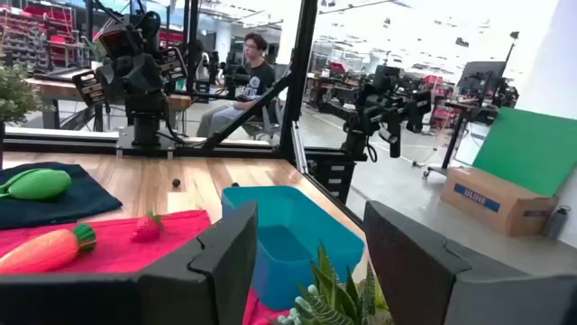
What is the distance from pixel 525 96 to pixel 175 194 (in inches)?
147.86

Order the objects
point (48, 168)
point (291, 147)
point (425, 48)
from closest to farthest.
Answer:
point (48, 168) < point (291, 147) < point (425, 48)

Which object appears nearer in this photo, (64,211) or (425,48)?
(64,211)

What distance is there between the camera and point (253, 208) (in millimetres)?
98

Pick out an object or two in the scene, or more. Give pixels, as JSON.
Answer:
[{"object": "seated person", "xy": [259, 72]}]

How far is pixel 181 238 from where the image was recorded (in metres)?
0.41

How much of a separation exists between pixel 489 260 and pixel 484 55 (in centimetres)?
455.3

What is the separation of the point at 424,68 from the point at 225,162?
14.041ft

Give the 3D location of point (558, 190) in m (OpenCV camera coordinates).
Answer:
(2.475, 0.228, 2.668)

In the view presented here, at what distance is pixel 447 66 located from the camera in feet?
13.29

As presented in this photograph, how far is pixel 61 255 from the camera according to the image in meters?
0.31

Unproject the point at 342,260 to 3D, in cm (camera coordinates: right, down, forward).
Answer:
(5.8, 10.6, 32.7)

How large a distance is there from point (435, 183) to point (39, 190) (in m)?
4.02

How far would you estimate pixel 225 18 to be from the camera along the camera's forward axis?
373.1cm

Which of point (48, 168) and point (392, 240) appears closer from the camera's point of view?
point (392, 240)

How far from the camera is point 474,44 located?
3.76 metres

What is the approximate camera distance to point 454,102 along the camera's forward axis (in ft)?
11.77

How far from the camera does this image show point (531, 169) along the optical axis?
280.8 centimetres
